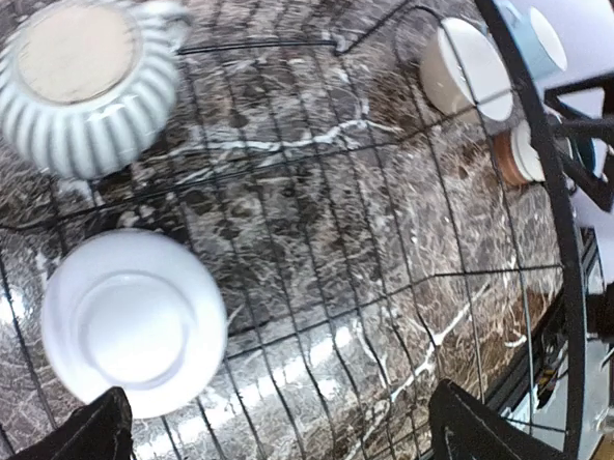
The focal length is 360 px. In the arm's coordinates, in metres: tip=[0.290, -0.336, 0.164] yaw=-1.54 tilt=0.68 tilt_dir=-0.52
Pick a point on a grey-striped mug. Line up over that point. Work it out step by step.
Grey-striped mug: pixel (85, 76)
Going straight down, the gripper lands at: (214, 349)
Gap right in the picture ≈ -0.067 m
Gap up in the picture ≈ 0.121 m
Picture right, in the arm's axes = (cos(yaw), sin(yaw)) = (cos(-1.54), sin(-1.54)) = (0.031, -1.000)
Picture up, in the arm's axes = (-sin(yaw), cos(yaw)) = (1.000, 0.031)
Move = gap right · picture right + gap up · picture up = -0.067 · (0.031, -1.000) + 0.121 · (1.000, 0.031) = (0.119, 0.071) m
Goal = tip + move = (0.290, -0.336) + (0.119, 0.071) = (0.409, -0.265) m
Length of the move = √(0.119² + 0.071²) = 0.139 m
Lined up to begin with (within 0.02 m)? 0.139 ≥ 0.02, so no
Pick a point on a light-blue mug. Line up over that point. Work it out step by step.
Light-blue mug: pixel (534, 34)
Going straight down, the gripper lands at: (214, 349)
Gap right in the picture ≈ 0.322 m
Gap up in the picture ≈ 0.277 m
Picture right, in the arm's axes = (cos(yaw), sin(yaw)) = (cos(-1.54), sin(-1.54)) = (0.031, -1.000)
Picture up, in the arm's axes = (-sin(yaw), cos(yaw)) = (1.000, 0.031)
Move = gap right · picture right + gap up · picture up = 0.322 · (0.031, -1.000) + 0.277 · (1.000, 0.031) = (0.287, -0.313) m
Goal = tip + move = (0.290, -0.336) + (0.287, -0.313) = (0.577, -0.649) m
Length of the move = √(0.287² + (-0.313)²) = 0.425 m
Lined up to begin with (within 0.02 m)? 0.425 ≥ 0.02, so no
